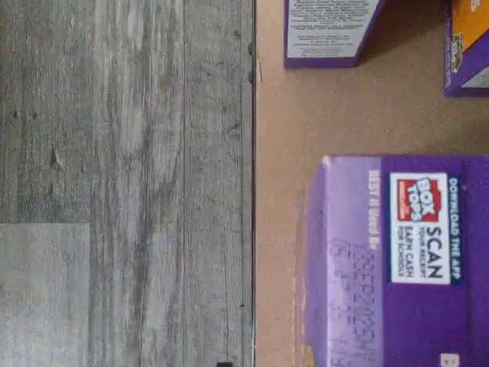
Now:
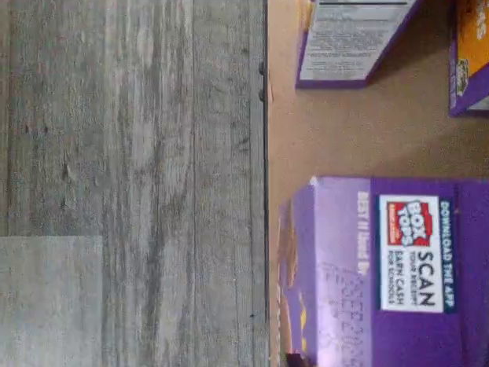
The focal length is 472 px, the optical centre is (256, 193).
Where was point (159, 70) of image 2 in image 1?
[149, 53]
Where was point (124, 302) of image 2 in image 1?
[112, 290]
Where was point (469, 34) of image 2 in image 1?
[464, 8]
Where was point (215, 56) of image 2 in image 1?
[206, 39]
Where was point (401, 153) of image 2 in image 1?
[393, 135]
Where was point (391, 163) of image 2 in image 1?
[384, 146]
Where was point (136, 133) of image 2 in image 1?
[125, 118]
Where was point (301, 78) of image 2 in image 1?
[288, 55]
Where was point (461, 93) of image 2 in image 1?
[456, 70]
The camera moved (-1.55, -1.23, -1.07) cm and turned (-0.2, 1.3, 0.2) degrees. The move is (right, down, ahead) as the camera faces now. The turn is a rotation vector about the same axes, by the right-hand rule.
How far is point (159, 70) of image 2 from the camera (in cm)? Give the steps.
Match in image 1: (149, 53)
Lens distortion: small
Without the rotation = (149, 53) rotated by (0.2, -1.3, -0.2) degrees = (137, 51)
Shift in x = 137 - 159 = -22 px
Pixels from centre = 137 - 256 = -119 px
Depth = (focal length * move right - pixels from centre * move ahead) / shift = (472 * (-1.55) - (-119) * (-1.07)) / (-22) = (-731.6 - 127.33) / (-22) = -858.93 / (-22) = 39.0 cm
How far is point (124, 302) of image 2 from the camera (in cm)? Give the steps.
Match in image 1: (112, 290)
Lens distortion: small
Without the rotation = (112, 290) rotated by (0.2, -1.3, -0.2) degrees = (101, 290)
Shift in x = 101 - 124 = -23 px
Pixels from centre = 101 - 256 = -155 px
Depth = (focal length * move right - pixels from centre * move ahead) / shift = (472 * (-1.55) - (-155) * (-1.07)) / (-23) = (-731.6 - 165.85) / (-23) = -897.45 / (-23) = 39.0 cm
